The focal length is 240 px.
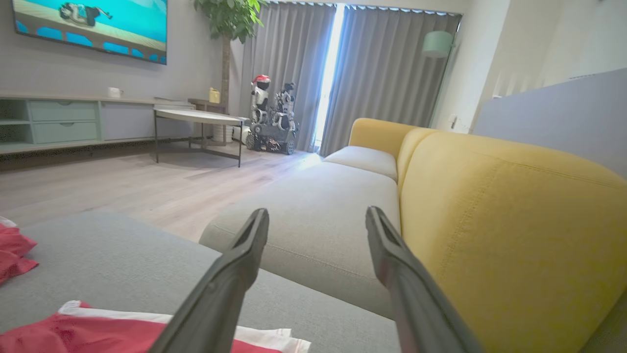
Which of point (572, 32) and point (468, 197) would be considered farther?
point (572, 32)

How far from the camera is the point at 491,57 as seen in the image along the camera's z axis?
4.607 ft

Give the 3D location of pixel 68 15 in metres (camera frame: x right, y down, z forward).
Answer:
(-1.847, -1.356, 1.673)

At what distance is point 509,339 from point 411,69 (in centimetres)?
351.7

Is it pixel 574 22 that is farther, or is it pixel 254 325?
pixel 574 22

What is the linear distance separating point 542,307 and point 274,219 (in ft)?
1.97

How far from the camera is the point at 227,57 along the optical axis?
3243mm

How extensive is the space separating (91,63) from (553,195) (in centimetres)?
300.4

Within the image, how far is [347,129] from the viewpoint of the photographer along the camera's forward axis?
11.975ft

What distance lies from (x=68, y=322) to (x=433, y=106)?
376.7 cm

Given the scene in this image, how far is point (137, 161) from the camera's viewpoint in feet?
6.95

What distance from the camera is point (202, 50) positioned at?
3054 millimetres

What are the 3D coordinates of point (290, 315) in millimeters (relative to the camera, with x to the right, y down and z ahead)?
(-36, 180, 363)

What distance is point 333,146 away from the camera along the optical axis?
3768 mm

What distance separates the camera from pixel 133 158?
2.15 meters

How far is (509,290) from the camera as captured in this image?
0.41m

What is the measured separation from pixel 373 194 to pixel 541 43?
1.34 meters

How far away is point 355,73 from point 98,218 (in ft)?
11.72

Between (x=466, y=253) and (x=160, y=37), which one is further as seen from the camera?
(x=160, y=37)

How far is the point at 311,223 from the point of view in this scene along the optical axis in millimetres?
691

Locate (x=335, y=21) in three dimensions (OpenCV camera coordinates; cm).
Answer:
(30.5, -245.4, 335.3)

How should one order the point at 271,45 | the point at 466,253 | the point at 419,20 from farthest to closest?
the point at 271,45
the point at 419,20
the point at 466,253

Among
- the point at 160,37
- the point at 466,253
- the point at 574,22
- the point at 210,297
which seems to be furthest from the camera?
the point at 160,37
